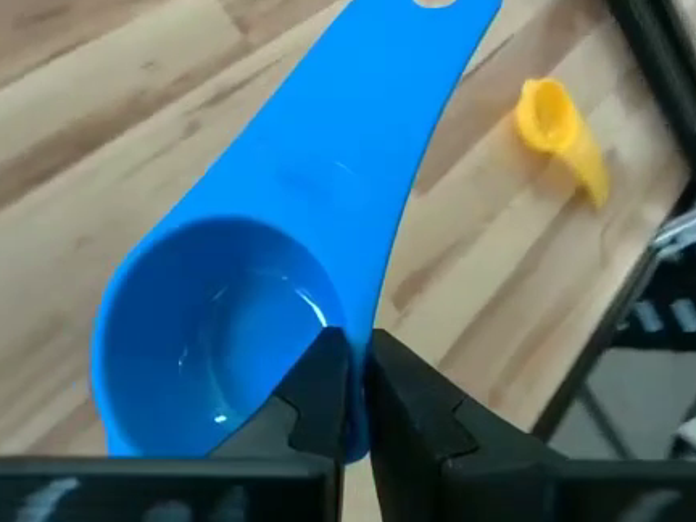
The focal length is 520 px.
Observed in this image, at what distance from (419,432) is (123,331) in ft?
0.246

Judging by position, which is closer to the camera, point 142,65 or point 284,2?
point 142,65

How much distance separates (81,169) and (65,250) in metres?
0.039

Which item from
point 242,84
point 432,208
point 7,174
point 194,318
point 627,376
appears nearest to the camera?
point 194,318

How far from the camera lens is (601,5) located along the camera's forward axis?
0.490 metres

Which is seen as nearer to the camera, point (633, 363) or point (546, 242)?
point (546, 242)

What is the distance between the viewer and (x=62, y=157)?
0.234 m

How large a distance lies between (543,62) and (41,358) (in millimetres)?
418

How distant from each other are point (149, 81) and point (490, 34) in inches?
10.48

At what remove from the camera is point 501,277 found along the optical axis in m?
0.384

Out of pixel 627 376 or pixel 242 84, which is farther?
pixel 627 376

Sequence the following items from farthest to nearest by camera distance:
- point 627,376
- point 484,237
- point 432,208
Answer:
point 627,376 > point 484,237 > point 432,208

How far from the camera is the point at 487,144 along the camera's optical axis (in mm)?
390

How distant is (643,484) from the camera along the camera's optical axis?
0.122 feet

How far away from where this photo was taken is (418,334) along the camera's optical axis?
1.107 feet

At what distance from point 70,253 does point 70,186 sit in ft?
0.104

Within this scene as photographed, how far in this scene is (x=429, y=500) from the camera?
6.3 cm

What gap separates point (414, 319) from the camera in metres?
0.337

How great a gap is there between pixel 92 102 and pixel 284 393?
22.5 centimetres

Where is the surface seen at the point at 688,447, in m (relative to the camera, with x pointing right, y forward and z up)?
(1.360, 2.168, -0.746)

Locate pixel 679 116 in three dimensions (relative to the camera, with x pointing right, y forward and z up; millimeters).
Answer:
(317, 522, 139)

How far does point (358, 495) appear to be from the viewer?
0.303m

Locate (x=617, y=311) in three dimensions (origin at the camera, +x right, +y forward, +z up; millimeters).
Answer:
(228, 457, -43)
